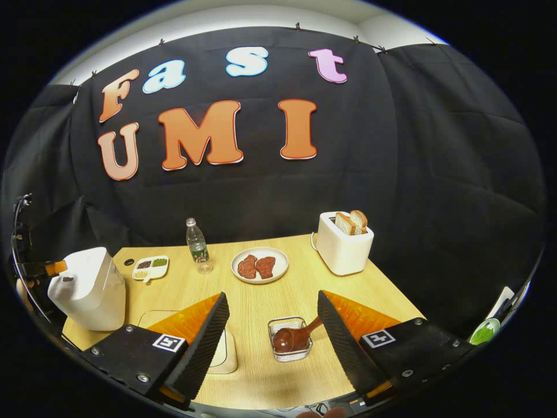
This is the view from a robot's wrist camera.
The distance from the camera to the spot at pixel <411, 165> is 72.9 cm.
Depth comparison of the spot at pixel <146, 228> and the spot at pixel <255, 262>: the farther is the spot at pixel <146, 228>.
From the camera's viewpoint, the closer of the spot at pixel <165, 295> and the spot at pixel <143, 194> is the spot at pixel <165, 295>.
